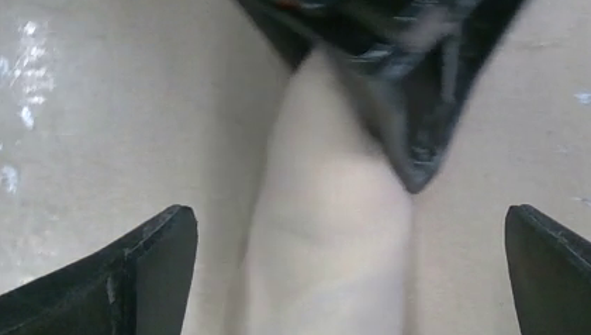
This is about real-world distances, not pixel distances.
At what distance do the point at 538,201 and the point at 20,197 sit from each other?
0.596 ft

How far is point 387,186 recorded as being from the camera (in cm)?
17.2

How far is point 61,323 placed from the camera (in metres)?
0.085

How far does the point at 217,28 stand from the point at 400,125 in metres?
0.089

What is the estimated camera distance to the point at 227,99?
216mm

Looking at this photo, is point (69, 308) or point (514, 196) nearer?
point (69, 308)

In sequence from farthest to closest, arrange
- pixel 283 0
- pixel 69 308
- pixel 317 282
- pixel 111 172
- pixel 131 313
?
pixel 111 172 > pixel 317 282 > pixel 283 0 > pixel 131 313 > pixel 69 308

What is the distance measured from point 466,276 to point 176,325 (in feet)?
0.395

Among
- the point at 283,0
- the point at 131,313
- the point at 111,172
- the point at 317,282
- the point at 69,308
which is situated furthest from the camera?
the point at 111,172

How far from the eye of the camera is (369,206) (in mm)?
169

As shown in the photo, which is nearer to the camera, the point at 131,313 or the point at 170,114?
the point at 131,313

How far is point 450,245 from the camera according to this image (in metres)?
0.220

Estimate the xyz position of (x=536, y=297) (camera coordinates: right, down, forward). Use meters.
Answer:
(0.049, 0.027, 0.121)

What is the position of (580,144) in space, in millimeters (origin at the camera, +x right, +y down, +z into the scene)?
(111, -9, 227)

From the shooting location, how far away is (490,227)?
0.221 m

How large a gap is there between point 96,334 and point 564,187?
18.6cm

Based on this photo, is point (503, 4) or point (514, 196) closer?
point (503, 4)

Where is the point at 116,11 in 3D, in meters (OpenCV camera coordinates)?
(-0.061, -0.053, 0.215)

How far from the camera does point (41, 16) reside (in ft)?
0.697

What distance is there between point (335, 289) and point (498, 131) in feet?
0.318

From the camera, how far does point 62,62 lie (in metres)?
0.212

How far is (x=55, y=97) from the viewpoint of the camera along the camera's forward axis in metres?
0.211

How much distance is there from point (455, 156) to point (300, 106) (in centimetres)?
8.1
